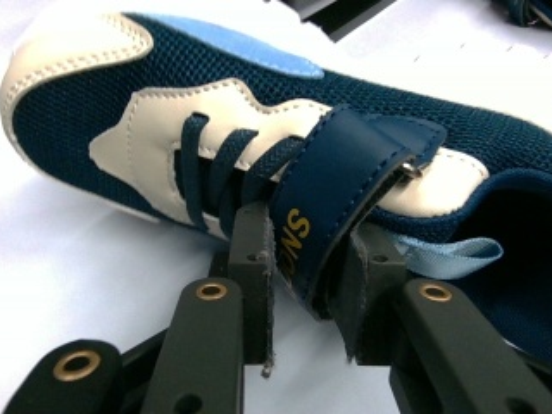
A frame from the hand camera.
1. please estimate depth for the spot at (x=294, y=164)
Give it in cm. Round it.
It's 9 cm away.
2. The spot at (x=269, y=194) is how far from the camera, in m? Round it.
Its depth is about 0.10 m.
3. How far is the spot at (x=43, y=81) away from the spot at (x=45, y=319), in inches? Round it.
Somewhere around 4 in.
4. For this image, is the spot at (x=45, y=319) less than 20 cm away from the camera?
Yep.
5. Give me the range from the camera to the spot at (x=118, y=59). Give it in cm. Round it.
Somewhere near 12 cm.
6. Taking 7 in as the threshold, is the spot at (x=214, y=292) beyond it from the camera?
Nope.
